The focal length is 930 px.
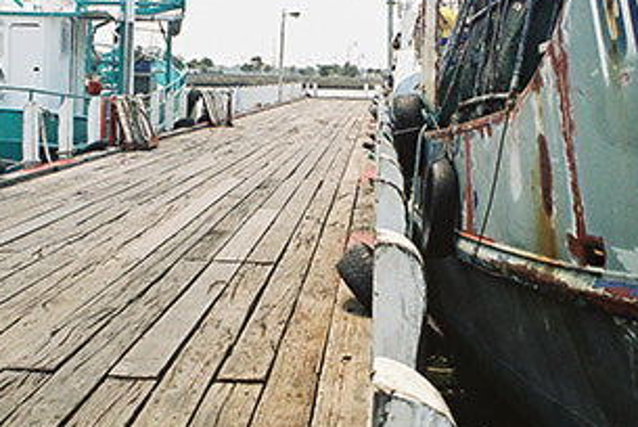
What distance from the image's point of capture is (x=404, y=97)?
33.4 feet

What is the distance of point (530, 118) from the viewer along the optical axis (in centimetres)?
438

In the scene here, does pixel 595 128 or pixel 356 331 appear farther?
pixel 356 331

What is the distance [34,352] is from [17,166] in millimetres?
8409

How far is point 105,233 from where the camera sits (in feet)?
26.7

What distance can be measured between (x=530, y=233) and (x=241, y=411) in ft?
5.25

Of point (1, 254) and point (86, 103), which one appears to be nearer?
point (1, 254)

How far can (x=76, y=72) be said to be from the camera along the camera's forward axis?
760 inches

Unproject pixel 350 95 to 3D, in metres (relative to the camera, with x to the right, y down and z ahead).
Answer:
(2.11, -7.82, 61.32)

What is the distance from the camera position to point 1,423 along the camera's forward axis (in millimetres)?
3809

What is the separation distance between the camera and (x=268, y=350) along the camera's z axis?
4.79 meters

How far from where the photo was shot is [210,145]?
17552mm

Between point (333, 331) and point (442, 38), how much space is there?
6.27 metres

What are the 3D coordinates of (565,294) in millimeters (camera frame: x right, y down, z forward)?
(1062, 345, 3951)

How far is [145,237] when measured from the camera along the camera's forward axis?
798 cm

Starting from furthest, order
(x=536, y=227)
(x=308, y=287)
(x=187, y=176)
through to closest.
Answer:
(x=187, y=176), (x=308, y=287), (x=536, y=227)

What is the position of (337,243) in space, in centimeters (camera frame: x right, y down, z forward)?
(16, 25, 774)

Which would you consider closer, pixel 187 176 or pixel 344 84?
pixel 187 176

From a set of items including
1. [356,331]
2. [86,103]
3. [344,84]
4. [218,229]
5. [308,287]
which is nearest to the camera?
[356,331]

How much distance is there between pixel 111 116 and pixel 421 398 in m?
15.6

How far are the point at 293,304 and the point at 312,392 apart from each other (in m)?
1.59

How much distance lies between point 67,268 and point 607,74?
441 cm

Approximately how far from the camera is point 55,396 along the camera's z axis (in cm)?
412
